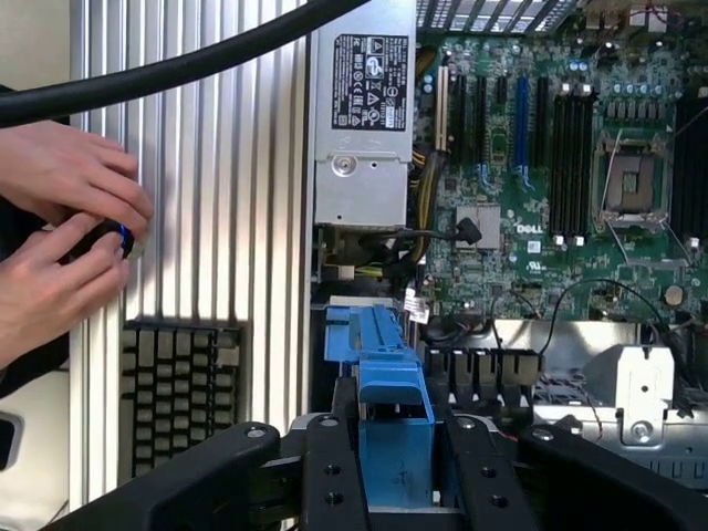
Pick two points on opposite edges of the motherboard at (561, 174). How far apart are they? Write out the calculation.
Real size ≈ 26.4 cm
Edges: (561, 31), (561, 291)
Size in the image = 291 - 31 = 260 px
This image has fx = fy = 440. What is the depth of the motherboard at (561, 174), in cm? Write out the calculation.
Depth = focal length * real size / size in the image = 440 * 26.4 / 260 = 44.7 cm
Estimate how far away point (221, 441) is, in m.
0.10
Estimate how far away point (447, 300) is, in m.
0.45
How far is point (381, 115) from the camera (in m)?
0.29
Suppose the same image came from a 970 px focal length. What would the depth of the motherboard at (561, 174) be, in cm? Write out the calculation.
Depth = focal length * real size / size in the image = 970 * 26.4 / 260 = 98.5 cm
